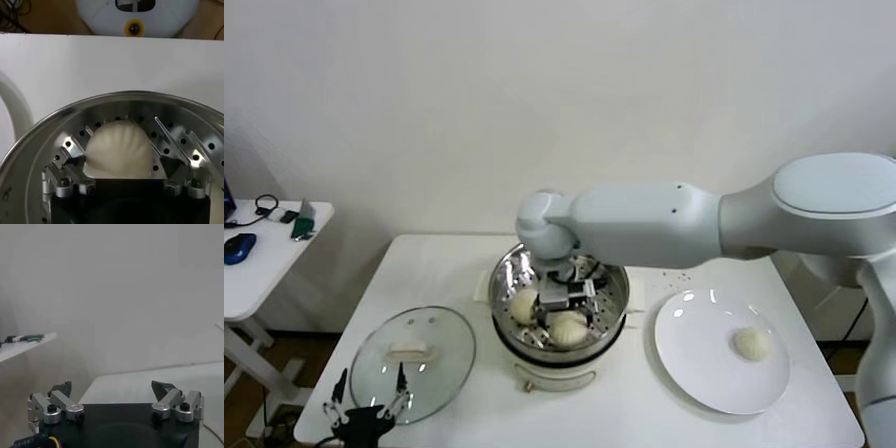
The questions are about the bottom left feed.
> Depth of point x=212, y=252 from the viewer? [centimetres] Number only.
62.5
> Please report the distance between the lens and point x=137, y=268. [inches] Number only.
26.8
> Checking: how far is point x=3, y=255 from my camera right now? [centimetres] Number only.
77.0
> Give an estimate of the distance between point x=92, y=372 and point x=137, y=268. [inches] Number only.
16.5
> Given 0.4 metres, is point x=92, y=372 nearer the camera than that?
nope
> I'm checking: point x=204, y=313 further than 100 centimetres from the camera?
nope
